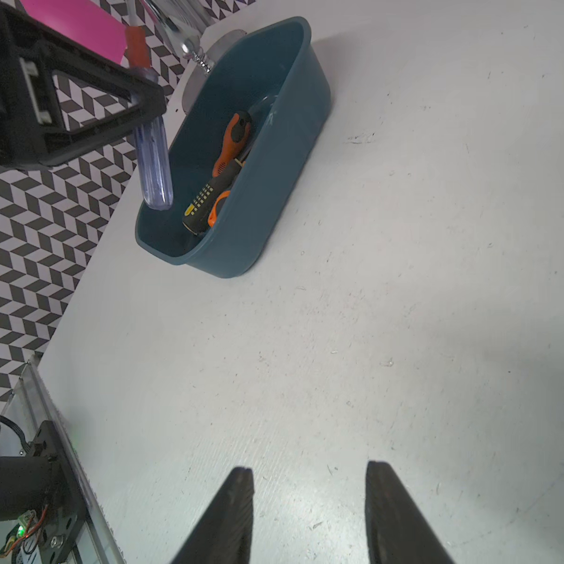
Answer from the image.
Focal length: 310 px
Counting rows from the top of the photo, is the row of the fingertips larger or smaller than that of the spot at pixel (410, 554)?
The row number is smaller for the fingertips.
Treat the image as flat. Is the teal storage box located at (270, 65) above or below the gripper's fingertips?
The teal storage box located at (270, 65) appears above the gripper's fingertips in the image.
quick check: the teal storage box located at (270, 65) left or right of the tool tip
The answer is left.
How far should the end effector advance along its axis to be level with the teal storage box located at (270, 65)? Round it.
I'd say 36 centimeters.
